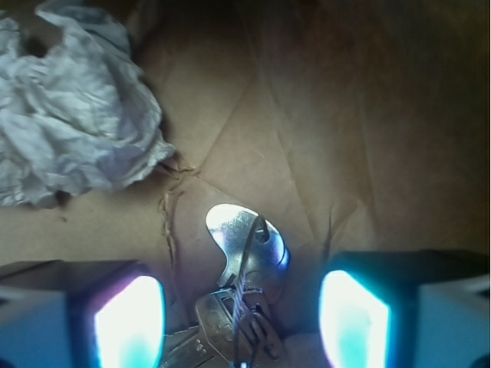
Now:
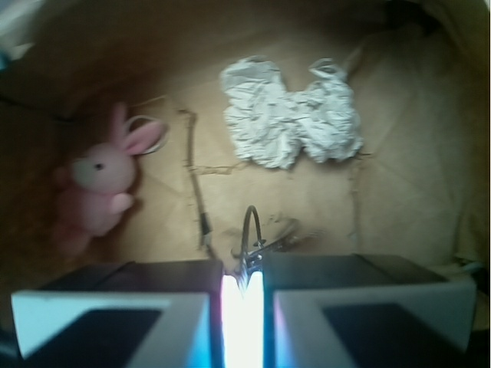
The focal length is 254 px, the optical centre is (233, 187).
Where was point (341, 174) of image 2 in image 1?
[148, 205]
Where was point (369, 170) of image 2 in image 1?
[194, 195]
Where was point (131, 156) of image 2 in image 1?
out of view
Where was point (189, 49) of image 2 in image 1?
out of view
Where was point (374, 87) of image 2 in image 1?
[192, 65]
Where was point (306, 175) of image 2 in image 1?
[90, 212]
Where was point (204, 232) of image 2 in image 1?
out of view
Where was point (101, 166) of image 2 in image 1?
out of view
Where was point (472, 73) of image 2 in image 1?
[332, 40]
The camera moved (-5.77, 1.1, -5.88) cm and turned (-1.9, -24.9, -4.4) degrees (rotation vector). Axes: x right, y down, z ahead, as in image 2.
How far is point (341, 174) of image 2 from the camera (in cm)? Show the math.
In image 1: (148, 205)
Lens distortion: small
Corrected for the turn = (148, 205) rotated by (1.9, 24.9, 4.4) degrees = (261, 194)
Disparity in x = 261 - 341 = -80 px
Pixels from centre = 261 - 233 = 28 px
Depth = (focal length * move right - pixels from centre * move ahead) / disparity = (254 * (-5.77) - 28 * (-5.88)) / (-80) = (-1465.58 - (-164.64)) / (-80) = -1300.94 / (-80) = 16.3 cm
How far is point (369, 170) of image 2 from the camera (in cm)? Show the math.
In image 1: (194, 195)
Lens distortion: small
Corrected for the turn = (194, 195) rotated by (1.9, 24.9, 4.4) degrees = (306, 188)
Disparity in x = 306 - 369 = -63 px
Pixels from centre = 306 - 233 = 73 px
Depth = (focal length * move right - pixels from centre * move ahead) / disparity = (254 * (-5.77) - 73 * (-5.88)) / (-63) = (-1465.58 - (-429.24)) / (-63) = -1036.34 / (-63) = 16.4 cm
